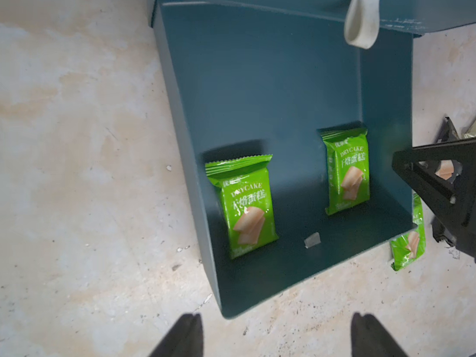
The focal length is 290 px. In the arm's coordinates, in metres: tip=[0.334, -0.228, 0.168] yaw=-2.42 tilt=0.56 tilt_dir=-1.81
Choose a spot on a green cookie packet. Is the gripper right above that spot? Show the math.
Green cookie packet: at (240, 179)
Spot straight below the gripper: (174, 187)
Error right in the picture ≈ 0.042 m
Error up in the picture ≈ 0.010 m
Picture right, in the arm's axes = (cos(yaw), sin(yaw)) = (cos(-2.42), sin(-2.42)) = (-0.751, -0.661)
Picture up, in the arm's axes = (-sin(yaw), cos(yaw)) = (0.661, -0.751)
Move = error right × picture right + error up × picture up = 0.042 × (-0.751, -0.661) + 0.010 × (0.661, -0.751) = (-0.025, -0.035) m
Goal = tip + move = (0.334, -0.228) + (-0.025, -0.035) = (0.309, -0.263) m
Distance to move = √((-0.025)² + (-0.035)²) = 0.043 m
Lined up (within 0.02 m)? 0.043 ≥ 0.02, so no
